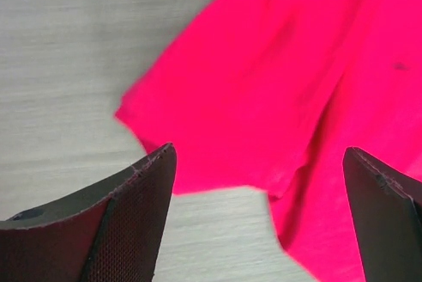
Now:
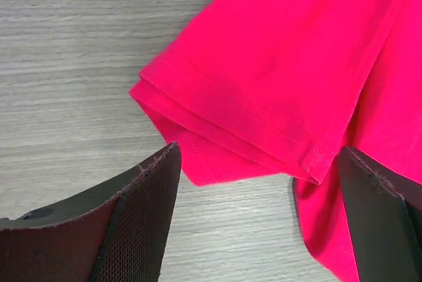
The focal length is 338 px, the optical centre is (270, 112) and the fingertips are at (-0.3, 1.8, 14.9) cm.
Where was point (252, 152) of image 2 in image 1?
[224, 166]
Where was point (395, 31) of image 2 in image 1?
[355, 59]
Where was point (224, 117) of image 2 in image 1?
[198, 135]
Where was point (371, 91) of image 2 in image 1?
[333, 112]
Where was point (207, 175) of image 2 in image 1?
[185, 185]
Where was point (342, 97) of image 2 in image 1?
[303, 119]
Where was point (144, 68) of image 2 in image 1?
[126, 92]
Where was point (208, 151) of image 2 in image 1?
[186, 164]
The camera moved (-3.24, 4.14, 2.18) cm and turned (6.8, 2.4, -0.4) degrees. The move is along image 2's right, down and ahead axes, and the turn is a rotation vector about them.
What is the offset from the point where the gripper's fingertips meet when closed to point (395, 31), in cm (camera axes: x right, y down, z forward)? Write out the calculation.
In image 1: (355, 59)
Lens distortion: small
Corrected for the turn = (355, 59) rotated by (-6.8, -2.4, 0.4) degrees = (339, 100)
Shift in y = 100 - 31 = 69 px
Pixels from centre = 100 - 112 = -12 px
Depth = (focal length * move down - pixels from centre * move ahead) / shift = (338 * 4.14 - (-12) * 2.18) / 69 = (1399.32 - (-26.16)) / 69 = 1425.48 / 69 = 20.7 cm
Right of the camera = (x - centre x) * depth / focal length = (395 - 270) * 20.7 / 338 = 7.7 cm
Down from the camera = (y - centre y) * depth / focal length = (31 - 112) * 20.7 / 338 = -5.0 cm
Offset = (right, down, depth) - fingertips = (7.7, -5.0, 20.7) - (-0.3, 1.8, 14.9) = (8.0, -6.8, 5.8) cm
Would closing now pinch that exact spot? no
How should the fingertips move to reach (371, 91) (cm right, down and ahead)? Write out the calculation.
In image 1: (333, 112)
Lens distortion: small
Corrected for the turn = (333, 112) rotated by (-6.8, -2.4, 0.4) degrees = (319, 153)
Shift in y = 153 - 91 = 62 px
Pixels from centre = 153 - 112 = 41 px
Depth = (focal length * move down - pixels from centre * move ahead) / shift = (338 * 4.14 - 41 * 2.18) / 62 = (1399.32 - 89.38) / 62 = 1309.94 / 62 = 21.1 cm
Right of the camera = (x - centre x) * depth / focal length = (371 - 270) * 21.1 / 338 = 6.3 cm
Down from the camera = (y - centre y) * depth / focal length = (91 - 112) * 21.1 / 338 = -1.3 cm
Offset = (right, down, depth) - fingertips = (6.3, -1.3, 21.1) - (-0.3, 1.8, 14.9) = (6.6, -3.1, 6.2) cm
Would closing now pinch that exact spot? no
